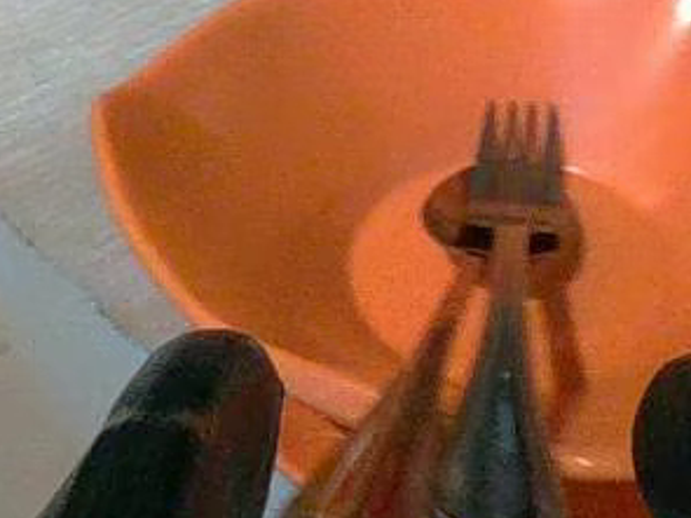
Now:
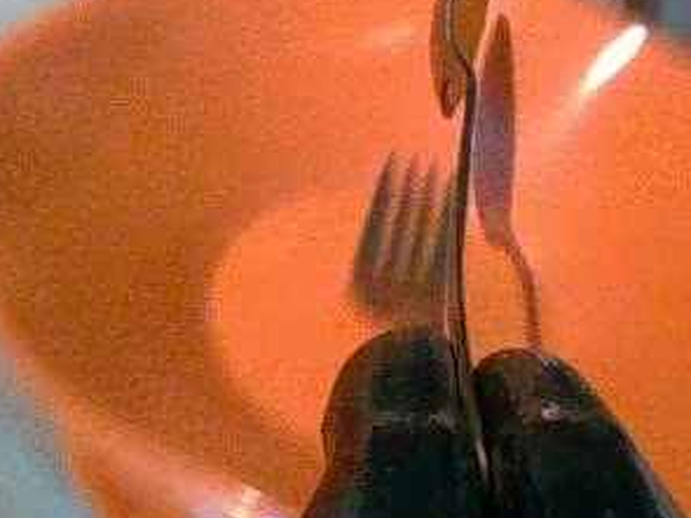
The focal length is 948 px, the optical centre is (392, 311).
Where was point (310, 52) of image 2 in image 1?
[418, 38]
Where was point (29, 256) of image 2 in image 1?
[196, 232]
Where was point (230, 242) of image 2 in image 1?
[366, 213]
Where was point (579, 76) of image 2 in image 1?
[671, 21]
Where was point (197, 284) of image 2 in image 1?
[341, 252]
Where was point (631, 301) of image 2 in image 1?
out of view
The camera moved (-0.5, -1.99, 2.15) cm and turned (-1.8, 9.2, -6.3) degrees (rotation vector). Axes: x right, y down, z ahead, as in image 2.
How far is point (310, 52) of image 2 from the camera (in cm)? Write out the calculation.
Match in image 1: (418, 38)
Lens distortion: small
Corrected for the turn = (418, 38) rotated by (1.8, -9.2, 6.3) degrees = (297, 0)
Disparity in y = 0 - 52 = -52 px
Pixels from centre = 0 - 311 = -311 px
Depth = (focal length * move down - pixels from centre * move ahead) / disparity = (948 * (-1.99) - (-311) * 2.15) / (-52) = (-1886.52 - (-668.65)) / (-52) = -1217.87 / (-52) = 23.4 cm
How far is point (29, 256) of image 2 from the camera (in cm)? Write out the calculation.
Match in image 1: (196, 232)
Lens distortion: small
Corrected for the turn = (196, 232) rotated by (1.8, -9.2, 6.3) degrees = (42, 167)
Disparity in y = 167 - 256 = -89 px
Pixels from centre = 167 - 311 = -144 px
Depth = (focal length * move down - pixels from centre * move ahead) / disparity = (948 * (-1.99) - (-144) * 2.15) / (-89) = (-1886.52 - (-309.6)) / (-89) = -1576.92 / (-89) = 17.7 cm
